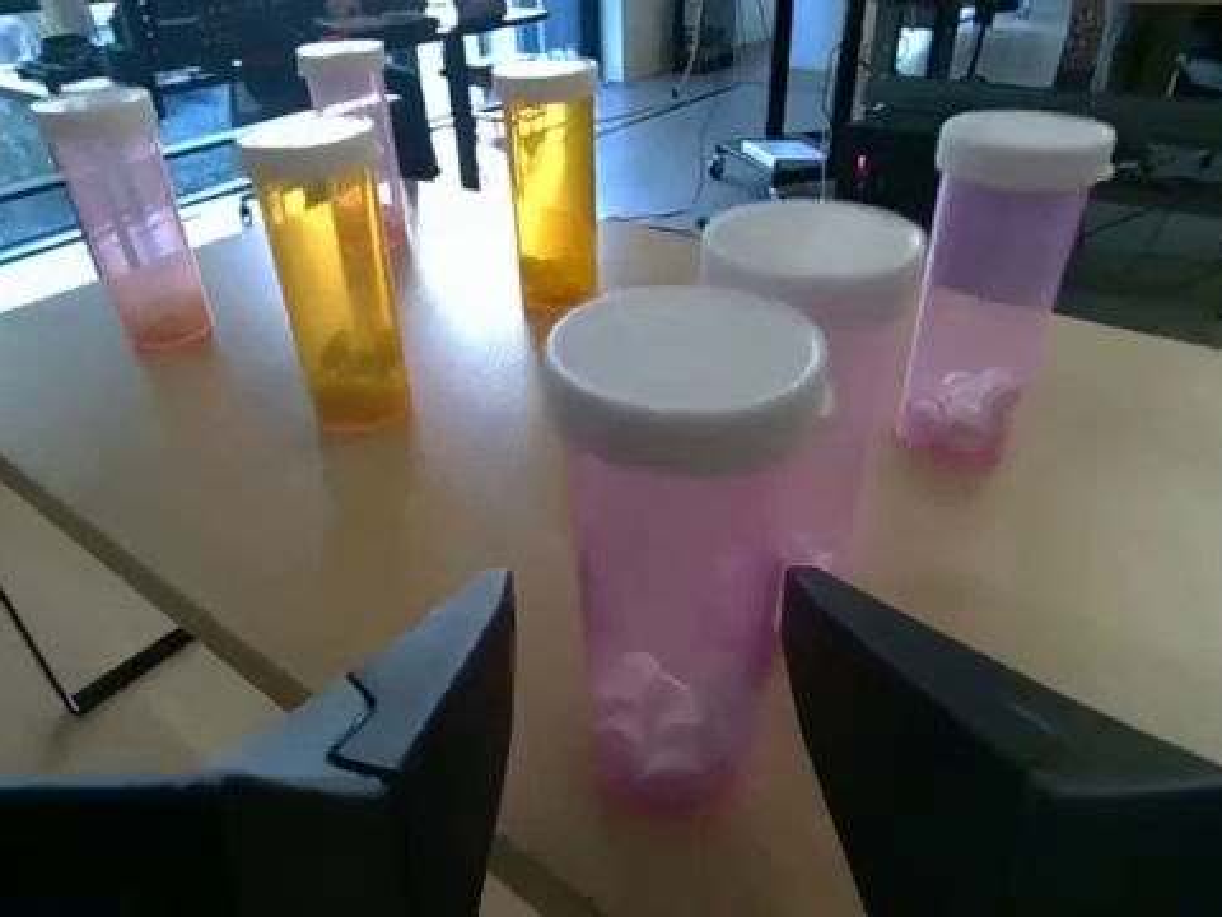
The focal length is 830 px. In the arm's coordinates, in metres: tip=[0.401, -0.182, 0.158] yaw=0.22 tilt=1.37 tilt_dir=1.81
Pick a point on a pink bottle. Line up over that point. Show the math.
Pink bottle: pixel (683, 536)
Going straight down, the gripper lands at: (664, 600)
Error right in the picture ≈ 0.001 m
Error up in the picture ≈ -0.019 m, after correcting for the viewing angle (in raw pixels, the point is above the landing spot)
Picture right, in the arm's axes = (cos(yaw), sin(yaw)) = (cos(0.22), sin(0.22)) = (0.976, 0.218)
Picture up, in the arm's axes = (-sin(yaw), cos(yaw)) = (-0.218, 0.976)
Move = error right * picture right + error up * picture up = 0.001 * (0.976, 0.218) + (-0.019) * (-0.218, 0.976) = (0.005, -0.018) m
Goal = tip + move = (0.401, -0.182) + (0.005, -0.018) = (0.406, -0.200) m
Distance to move = sqrt(0.005^2 + (-0.018)^2) = 0.019 m
Lined up before the move (within 0.02 m)? 0.019 < 0.02, so yes
